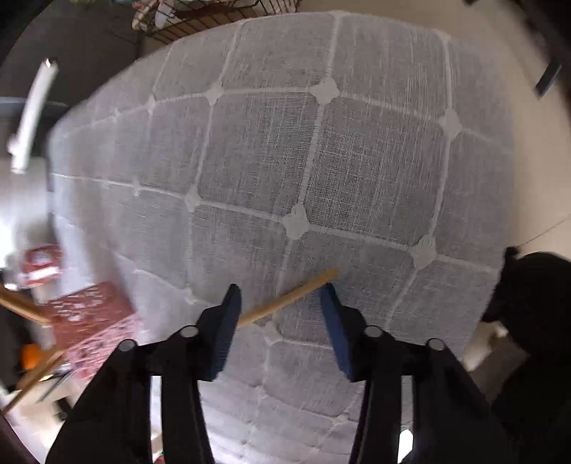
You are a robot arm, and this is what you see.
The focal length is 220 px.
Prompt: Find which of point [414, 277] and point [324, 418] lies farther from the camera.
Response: Point [324, 418]

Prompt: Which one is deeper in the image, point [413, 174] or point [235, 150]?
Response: Point [235, 150]

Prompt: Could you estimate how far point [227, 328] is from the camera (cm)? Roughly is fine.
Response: 9 cm

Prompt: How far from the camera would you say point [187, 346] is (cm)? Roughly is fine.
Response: 7 cm

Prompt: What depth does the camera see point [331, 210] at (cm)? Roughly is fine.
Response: 10 cm

